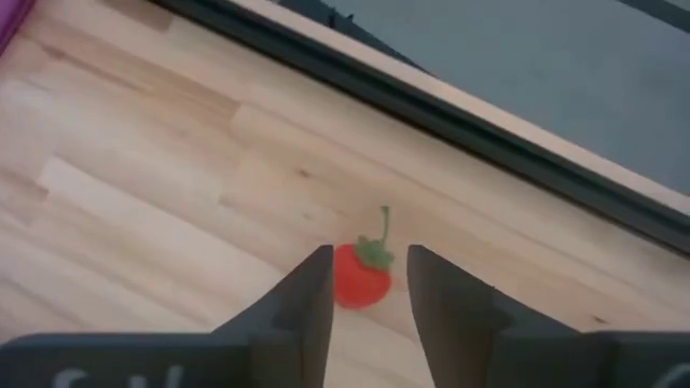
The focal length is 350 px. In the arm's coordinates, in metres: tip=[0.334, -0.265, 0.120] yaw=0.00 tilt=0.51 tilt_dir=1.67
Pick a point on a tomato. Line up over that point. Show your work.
Tomato: at (361, 276)
Spot straight below the gripper: (369, 250)
Offset right in the image ≈ -0.004 m
Offset up in the image ≈ -0.015 m
Image right, in the arm's axes = (cos(yaw), sin(yaw)) = (cos(0.00), sin(0.00)) = (1.000, 0.000)
Image up, in the arm's axes = (-sin(yaw), cos(yaw)) = (0.000, 1.000)
Move = offset right × image right + offset up × image up = -0.004 × (1.000, 0.000) + (-0.015) × (0.000, 1.000) = (-0.004, -0.015) m
New position = tip + move = (0.334, -0.265) + (-0.004, -0.015) = (0.330, -0.280) m
Distance to move = √((-0.004)² + (-0.015)²) = 0.016 m
Lined up before moving (within 0.02 m)? 0.016 < 0.02, so yes
